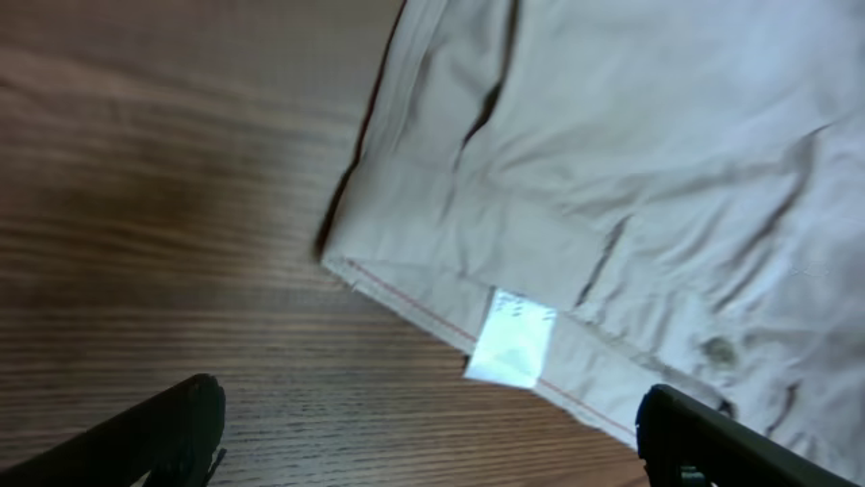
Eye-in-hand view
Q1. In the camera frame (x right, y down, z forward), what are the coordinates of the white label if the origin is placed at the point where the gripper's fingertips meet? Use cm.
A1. (3.5, 2.1, 11.0)

